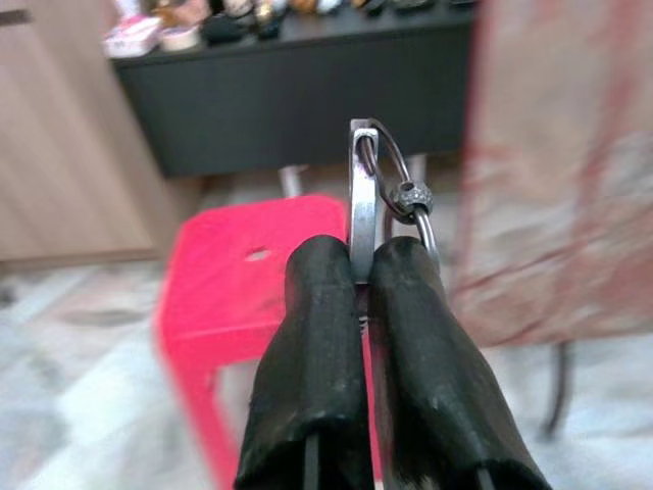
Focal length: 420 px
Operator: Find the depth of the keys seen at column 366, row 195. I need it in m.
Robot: about 0.09 meters
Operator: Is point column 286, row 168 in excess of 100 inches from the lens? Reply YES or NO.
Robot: NO
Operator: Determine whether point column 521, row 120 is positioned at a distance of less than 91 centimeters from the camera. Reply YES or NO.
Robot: YES
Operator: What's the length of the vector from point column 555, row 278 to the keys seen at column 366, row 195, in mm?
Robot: about 581 millimeters
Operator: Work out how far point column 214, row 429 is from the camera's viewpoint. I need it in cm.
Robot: about 61 centimeters
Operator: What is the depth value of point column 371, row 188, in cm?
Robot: about 9 centimeters
